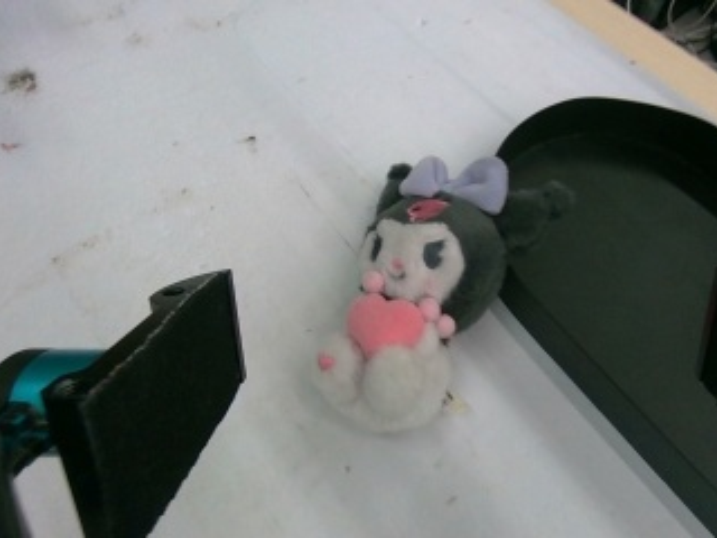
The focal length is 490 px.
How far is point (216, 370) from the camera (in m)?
0.08
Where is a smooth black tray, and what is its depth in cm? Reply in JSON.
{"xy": [688, 209], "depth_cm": 27.3}
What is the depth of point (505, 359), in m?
0.23
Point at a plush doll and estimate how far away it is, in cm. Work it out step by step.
Location: (451, 225)
Edges: (340, 410), (497, 159)
Span in pixels = √((497 - 340)² + (410 - 159)²) = 296 px
Actual span ≈ 12.2 cm
Depth = focal length × actual span / span in pixels = 490 × 12.2 / 296 = 20.2 cm
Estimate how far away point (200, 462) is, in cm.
20.1
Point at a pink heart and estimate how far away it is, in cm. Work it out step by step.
Location: (386, 321)
Edges: (348, 326), (422, 326)
Span in pixels = 422 - 348 = 74 px
Actual span ≈ 2.8 cm
Depth = focal length × actual span / span in pixels = 490 × 2.8 / 74 = 18.5 cm
